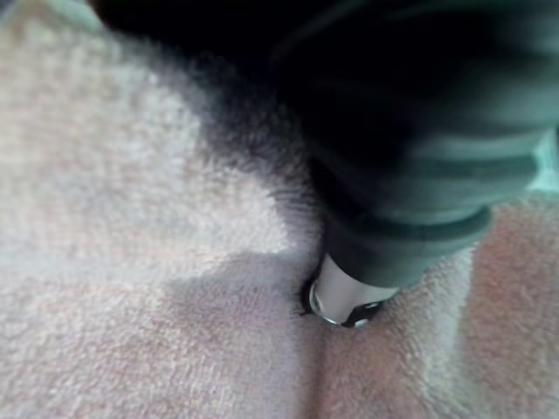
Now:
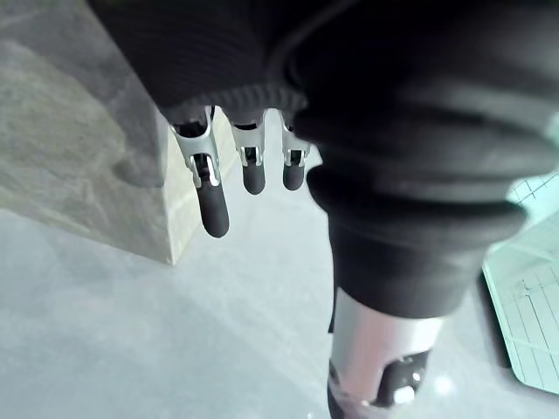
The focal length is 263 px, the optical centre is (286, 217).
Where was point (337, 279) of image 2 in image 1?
on the gripper
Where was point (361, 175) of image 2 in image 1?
on the gripper
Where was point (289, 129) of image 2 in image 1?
moved
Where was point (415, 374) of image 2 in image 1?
on the gripper
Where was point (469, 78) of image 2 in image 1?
on the gripper
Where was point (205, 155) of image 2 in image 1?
moved
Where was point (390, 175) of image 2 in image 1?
on the gripper
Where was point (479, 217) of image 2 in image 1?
on the gripper
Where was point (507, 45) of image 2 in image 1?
on the gripper
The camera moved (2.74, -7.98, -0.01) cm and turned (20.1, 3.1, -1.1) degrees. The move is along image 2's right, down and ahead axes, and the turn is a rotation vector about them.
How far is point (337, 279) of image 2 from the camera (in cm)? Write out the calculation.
Same point in image 1: it moves with the camera, so can't triangulate
Depth ≈ 7.8 cm
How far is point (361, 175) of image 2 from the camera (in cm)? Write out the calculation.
Same point in image 1: it moves with the camera, so can't triangulate
Depth ≈ 5.7 cm
